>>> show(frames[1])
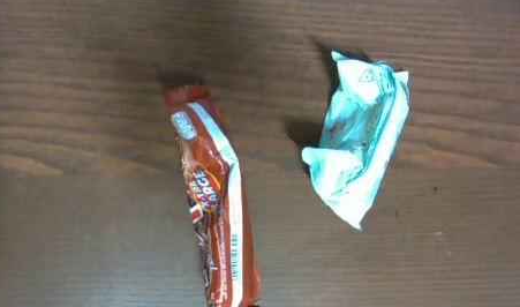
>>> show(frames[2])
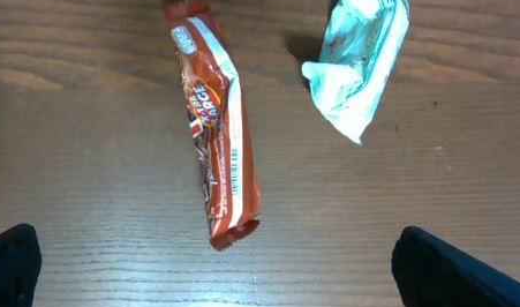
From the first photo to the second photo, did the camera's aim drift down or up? Down.
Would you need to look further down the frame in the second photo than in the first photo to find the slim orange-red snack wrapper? No.
